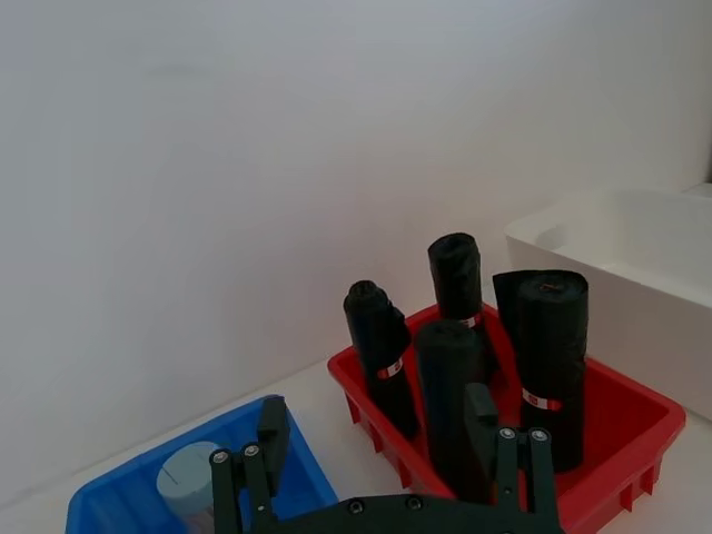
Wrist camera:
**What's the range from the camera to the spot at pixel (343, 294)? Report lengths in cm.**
~52.9 centimetres

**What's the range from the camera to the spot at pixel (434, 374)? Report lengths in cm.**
~26.9 centimetres

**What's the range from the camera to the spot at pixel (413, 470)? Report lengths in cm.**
~30.5 centimetres

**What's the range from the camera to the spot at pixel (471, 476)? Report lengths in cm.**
~29.7 centimetres

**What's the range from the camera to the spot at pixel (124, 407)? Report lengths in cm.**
~44.6 centimetres

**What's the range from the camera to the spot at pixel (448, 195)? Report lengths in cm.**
~55.6 centimetres

